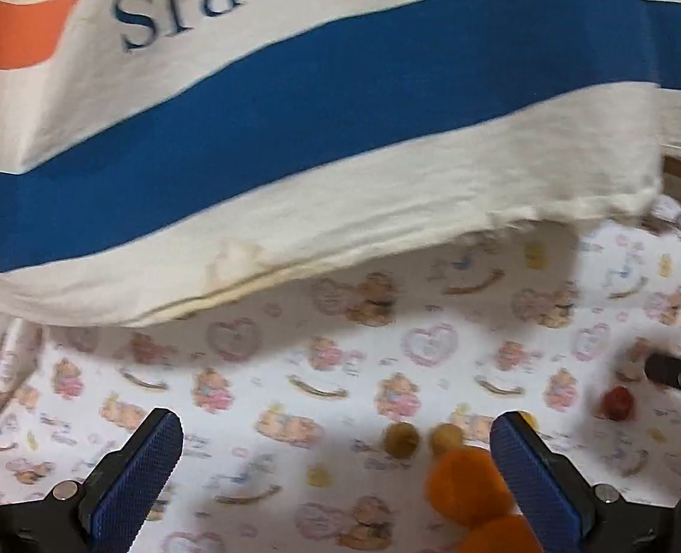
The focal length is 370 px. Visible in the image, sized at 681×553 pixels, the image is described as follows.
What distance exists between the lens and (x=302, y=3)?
5.24 inches

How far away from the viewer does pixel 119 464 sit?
0.069 m

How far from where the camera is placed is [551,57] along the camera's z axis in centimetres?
10.4

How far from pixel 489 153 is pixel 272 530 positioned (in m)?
0.211

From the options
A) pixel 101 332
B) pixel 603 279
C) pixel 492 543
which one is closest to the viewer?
pixel 492 543

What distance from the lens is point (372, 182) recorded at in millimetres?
149

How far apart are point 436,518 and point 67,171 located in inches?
10.66

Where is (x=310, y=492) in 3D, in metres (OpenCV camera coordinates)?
(-0.017, 0.125, 0.187)

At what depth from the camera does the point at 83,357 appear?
233 millimetres

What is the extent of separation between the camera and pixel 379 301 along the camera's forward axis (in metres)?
0.225

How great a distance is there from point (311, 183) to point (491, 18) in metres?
0.108

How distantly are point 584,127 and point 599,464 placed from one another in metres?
0.213

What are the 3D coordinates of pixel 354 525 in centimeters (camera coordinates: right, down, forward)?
(0.8, 13.3, 16.4)

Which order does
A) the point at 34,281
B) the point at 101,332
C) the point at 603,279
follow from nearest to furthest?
the point at 34,281, the point at 603,279, the point at 101,332

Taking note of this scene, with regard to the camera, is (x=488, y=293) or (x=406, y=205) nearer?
(x=406, y=205)

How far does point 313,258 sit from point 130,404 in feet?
0.646

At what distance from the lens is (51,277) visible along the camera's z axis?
0.139m

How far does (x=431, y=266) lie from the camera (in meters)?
0.214

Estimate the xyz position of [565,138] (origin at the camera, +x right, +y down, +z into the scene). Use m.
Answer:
(0.082, -0.052, 0.110)

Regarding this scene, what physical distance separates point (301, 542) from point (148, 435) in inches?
4.79

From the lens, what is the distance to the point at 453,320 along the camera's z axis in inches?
8.98

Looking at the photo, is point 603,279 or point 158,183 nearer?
point 158,183
